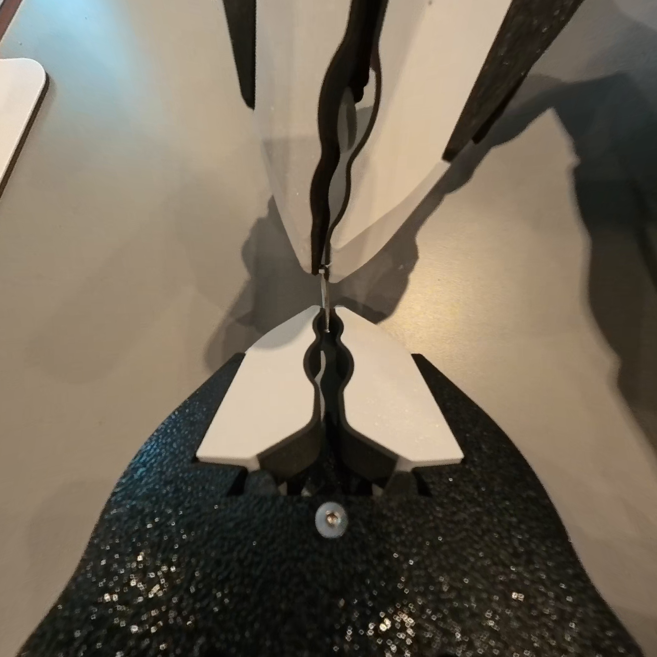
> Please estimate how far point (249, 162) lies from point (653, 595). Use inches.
It comes to 11.2 in.
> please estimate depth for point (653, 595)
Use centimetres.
Maybe 10.6 cm.
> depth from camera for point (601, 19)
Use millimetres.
It's 188 mm away.
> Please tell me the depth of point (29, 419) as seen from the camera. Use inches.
I'd say 5.7 in.
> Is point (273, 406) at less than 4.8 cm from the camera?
no
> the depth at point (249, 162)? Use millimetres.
I'd estimate 179 mm.
